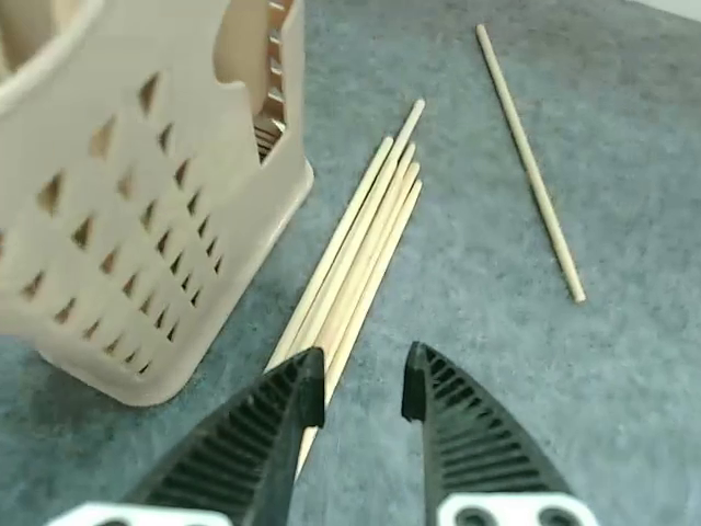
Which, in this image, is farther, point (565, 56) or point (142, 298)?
point (565, 56)

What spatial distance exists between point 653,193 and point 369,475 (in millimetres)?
210

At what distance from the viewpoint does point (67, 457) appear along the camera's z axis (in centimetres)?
19.3

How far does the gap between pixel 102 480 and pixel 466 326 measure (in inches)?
6.36

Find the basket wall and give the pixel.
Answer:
(133, 209)

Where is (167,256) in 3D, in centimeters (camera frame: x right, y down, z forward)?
(-6.5, -0.2, 16.4)

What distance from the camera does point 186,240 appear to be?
0.558ft

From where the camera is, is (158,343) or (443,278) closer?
(158,343)

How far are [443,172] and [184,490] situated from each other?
21.4 cm

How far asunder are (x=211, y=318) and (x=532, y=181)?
0.581ft

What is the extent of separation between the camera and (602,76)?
30.7 centimetres

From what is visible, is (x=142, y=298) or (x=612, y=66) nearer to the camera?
(x=142, y=298)

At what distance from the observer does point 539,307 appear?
0.234 m

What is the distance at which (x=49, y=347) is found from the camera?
14.0cm

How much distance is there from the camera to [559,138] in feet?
0.922

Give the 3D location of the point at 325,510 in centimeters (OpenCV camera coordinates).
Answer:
(-1.5, 9.5, 19.1)

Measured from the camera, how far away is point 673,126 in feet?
0.963

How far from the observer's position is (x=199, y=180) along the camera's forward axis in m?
0.160
